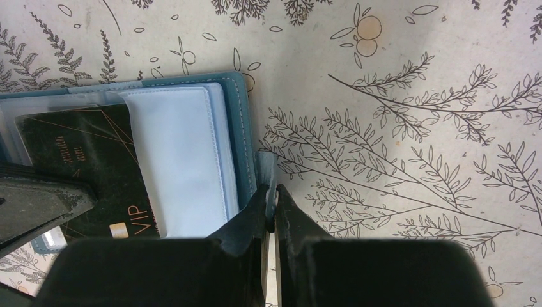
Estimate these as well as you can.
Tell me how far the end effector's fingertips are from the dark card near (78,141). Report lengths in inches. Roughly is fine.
4 inches
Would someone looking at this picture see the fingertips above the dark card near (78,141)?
no
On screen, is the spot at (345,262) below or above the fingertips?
below
